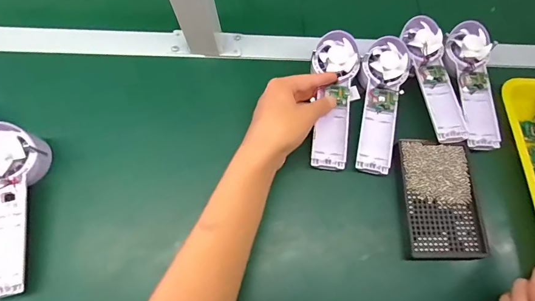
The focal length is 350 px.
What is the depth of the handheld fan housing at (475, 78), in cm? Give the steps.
Edges: (468, 20), (476, 150)
Real size ≈ 17.6 cm
Apparent size = √((476 - 468)² + (150 - 20)²) = 130 px
Distance = focal length · real size / apparent size = 350 · 17.6 / 130 = 47.4 cm
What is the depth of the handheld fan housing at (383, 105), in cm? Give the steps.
Edges: (391, 35), (364, 172)
Real size ≈ 18.2 cm
Apparent size = √((391 - 364)² + (172 - 35)²) = 140 px
Distance = focal length · real size / apparent size = 350 · 18.2 / 140 = 45.5 cm
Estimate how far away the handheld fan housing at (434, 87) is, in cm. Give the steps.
Edges: (415, 16), (460, 142)
Real size ≈ 17.8 cm
Apparent size = √((460 - 415)² + (142 - 16)²) = 134 px
Distance = focal length · real size / apparent size = 350 · 17.8 / 134 = 46.5 cm
